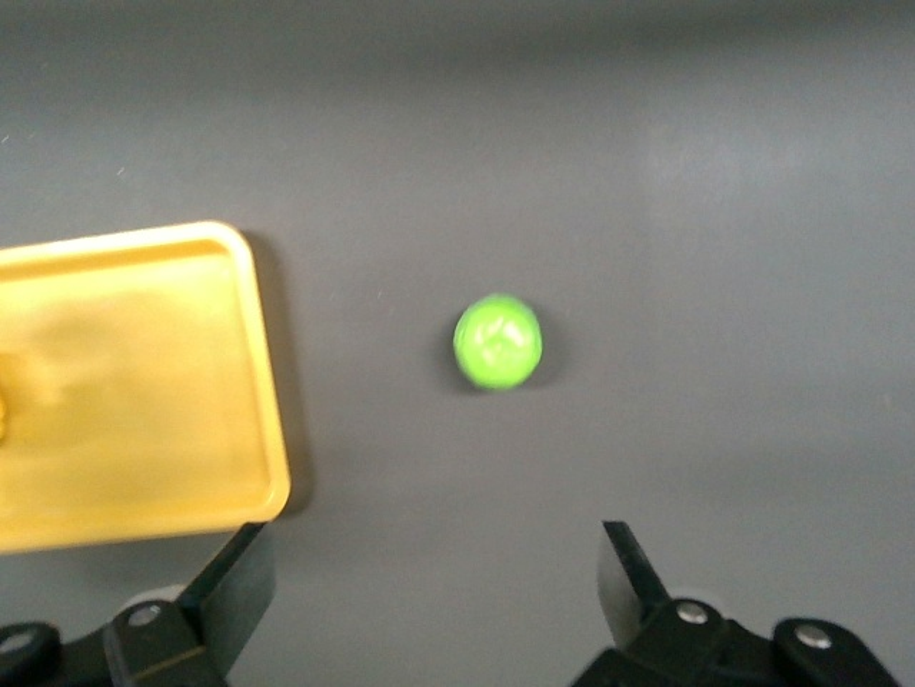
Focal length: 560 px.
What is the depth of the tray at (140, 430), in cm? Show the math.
True span: about 26.9 cm
Opposite edges: (114, 235), (147, 535)
Apparent span = sqrt((147 - 114)^2 + (535 - 235)^2) = 302 px
Depth = focal length * true span / apparent span = 560 * 26.9 / 302 = 49.9 cm
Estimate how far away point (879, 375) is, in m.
0.482
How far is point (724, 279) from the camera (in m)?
0.477
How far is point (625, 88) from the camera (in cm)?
46.0
